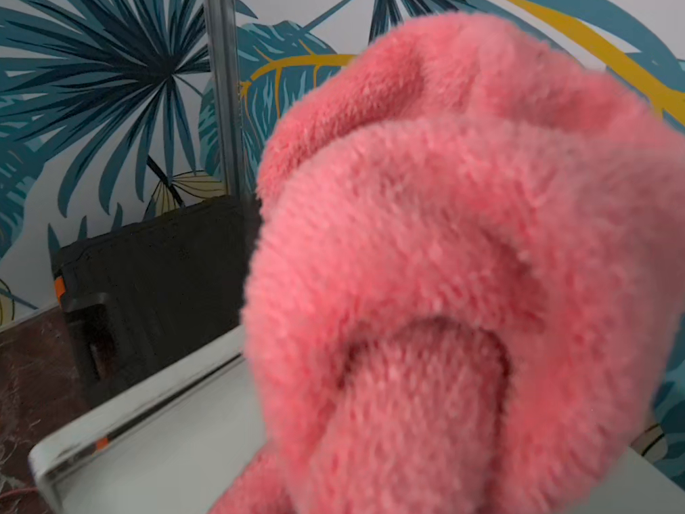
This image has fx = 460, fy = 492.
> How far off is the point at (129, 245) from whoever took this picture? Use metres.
Around 0.676 metres.
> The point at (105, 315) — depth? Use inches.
About 24.2 inches.
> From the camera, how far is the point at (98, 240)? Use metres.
The point at (98, 240) sits about 0.676 metres away.
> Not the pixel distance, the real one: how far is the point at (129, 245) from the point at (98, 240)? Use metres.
Estimated: 0.045 metres.
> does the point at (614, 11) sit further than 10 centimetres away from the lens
yep
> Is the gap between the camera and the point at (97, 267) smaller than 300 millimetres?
nope
